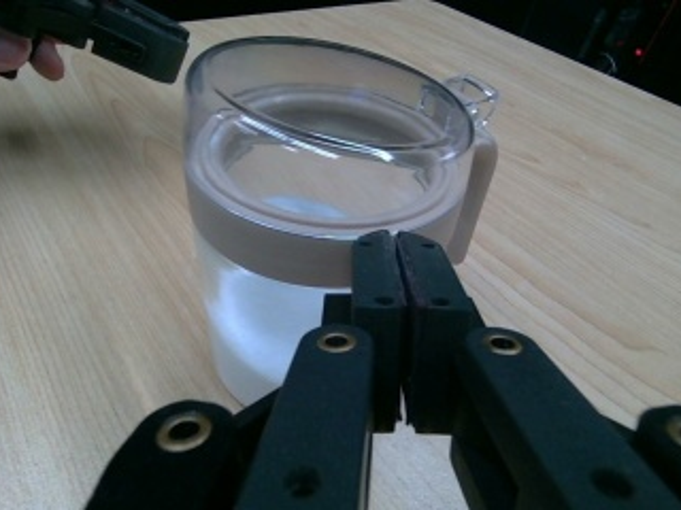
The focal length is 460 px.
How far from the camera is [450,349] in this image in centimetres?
7.8

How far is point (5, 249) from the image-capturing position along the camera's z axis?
8.44 inches

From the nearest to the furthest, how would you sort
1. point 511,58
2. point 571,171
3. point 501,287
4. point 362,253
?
point 362,253, point 501,287, point 571,171, point 511,58

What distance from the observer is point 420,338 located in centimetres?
7.8

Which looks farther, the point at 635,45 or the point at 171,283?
the point at 635,45

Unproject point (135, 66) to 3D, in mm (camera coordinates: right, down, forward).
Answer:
(-101, -93, 229)

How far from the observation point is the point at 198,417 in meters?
0.061

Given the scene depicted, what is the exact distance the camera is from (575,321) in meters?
0.217

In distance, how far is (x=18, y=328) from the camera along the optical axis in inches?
7.27

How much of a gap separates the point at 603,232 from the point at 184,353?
242mm

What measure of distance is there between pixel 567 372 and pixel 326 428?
173 millimetres

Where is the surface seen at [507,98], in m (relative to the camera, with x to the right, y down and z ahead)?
(0.148, -0.138, 0.403)

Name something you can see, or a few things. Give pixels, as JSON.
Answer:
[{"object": "small clear catch", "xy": [464, 94]}]

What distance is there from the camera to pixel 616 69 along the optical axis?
1.615 meters

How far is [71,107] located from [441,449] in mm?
312

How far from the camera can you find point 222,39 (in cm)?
43.1

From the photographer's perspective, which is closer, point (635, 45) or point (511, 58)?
point (511, 58)

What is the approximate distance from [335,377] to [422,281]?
1.15 inches
